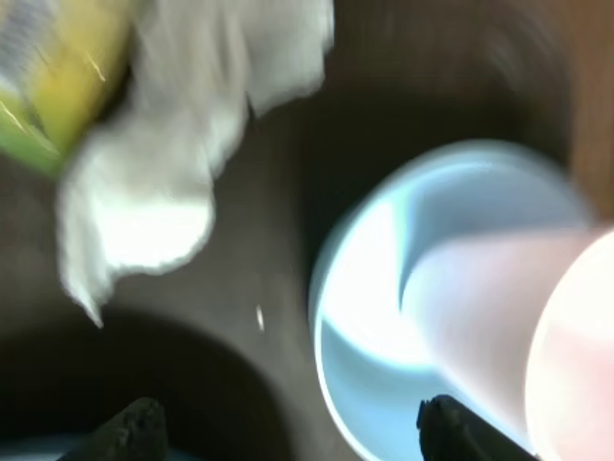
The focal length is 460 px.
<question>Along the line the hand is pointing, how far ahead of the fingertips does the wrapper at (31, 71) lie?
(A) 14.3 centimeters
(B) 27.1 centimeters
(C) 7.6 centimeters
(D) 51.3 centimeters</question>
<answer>(C) 7.6 centimeters</answer>
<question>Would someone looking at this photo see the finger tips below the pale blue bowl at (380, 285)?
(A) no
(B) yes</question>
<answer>(B) yes</answer>
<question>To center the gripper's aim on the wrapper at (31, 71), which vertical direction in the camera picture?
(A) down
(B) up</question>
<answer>(B) up</answer>
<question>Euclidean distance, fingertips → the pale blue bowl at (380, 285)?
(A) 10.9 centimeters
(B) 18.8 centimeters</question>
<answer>(A) 10.9 centimeters</answer>
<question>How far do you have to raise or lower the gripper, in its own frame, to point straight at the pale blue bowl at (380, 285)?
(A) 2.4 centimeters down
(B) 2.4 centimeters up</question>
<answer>(A) 2.4 centimeters down</answer>
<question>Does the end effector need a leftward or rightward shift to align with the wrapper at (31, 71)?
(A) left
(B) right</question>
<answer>(A) left</answer>
